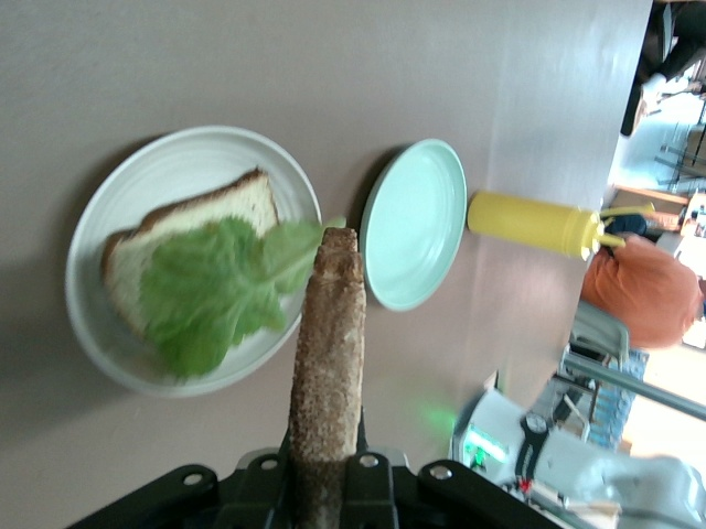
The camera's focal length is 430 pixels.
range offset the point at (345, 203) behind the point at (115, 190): 17.7 centimetres.
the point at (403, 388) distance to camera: 63.4 centimetres.
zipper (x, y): No zipper in view.
